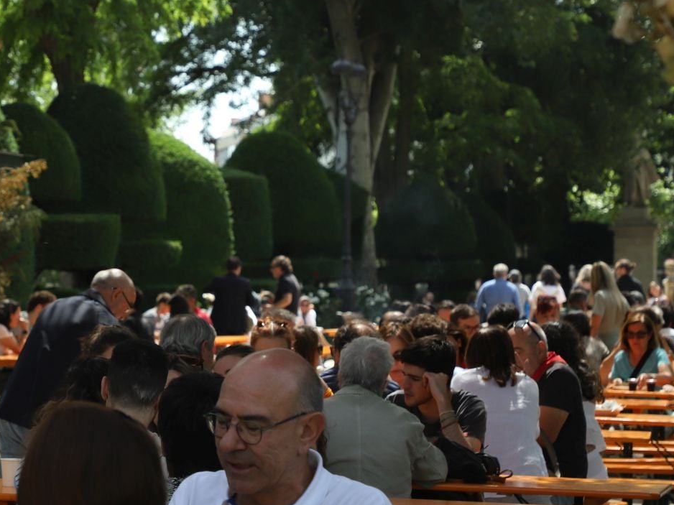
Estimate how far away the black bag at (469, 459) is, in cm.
830.5
